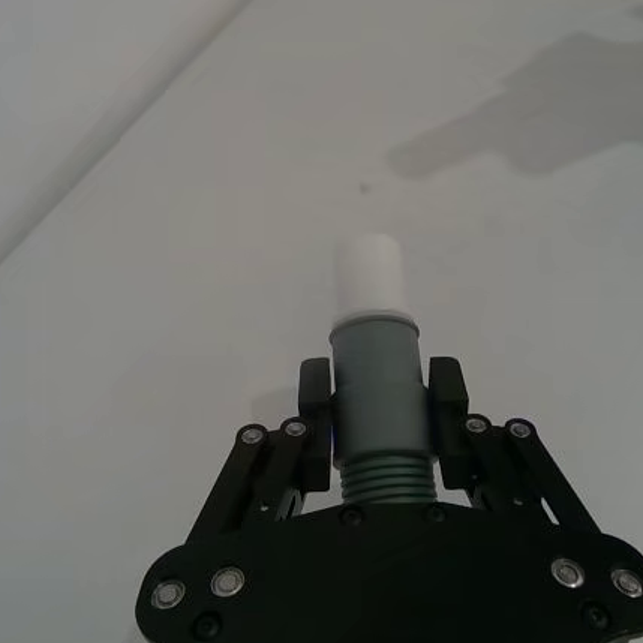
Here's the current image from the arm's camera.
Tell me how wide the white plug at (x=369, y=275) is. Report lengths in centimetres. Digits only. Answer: 2.1
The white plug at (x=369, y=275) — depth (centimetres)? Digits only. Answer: 17.4
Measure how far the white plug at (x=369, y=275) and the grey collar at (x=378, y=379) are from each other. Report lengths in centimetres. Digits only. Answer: 3.7
